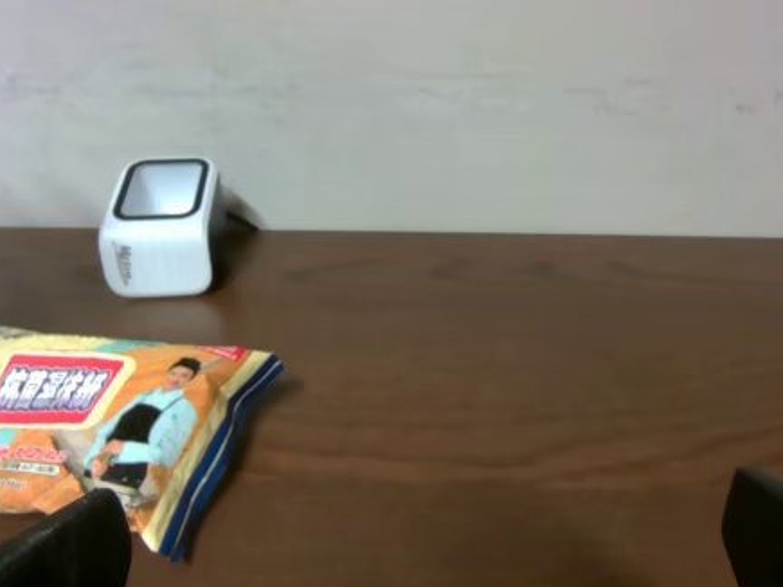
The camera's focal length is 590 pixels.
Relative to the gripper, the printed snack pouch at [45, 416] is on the left.
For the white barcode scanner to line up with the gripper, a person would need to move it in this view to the right.
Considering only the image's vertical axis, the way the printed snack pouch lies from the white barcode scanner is down.
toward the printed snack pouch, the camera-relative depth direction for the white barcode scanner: closer
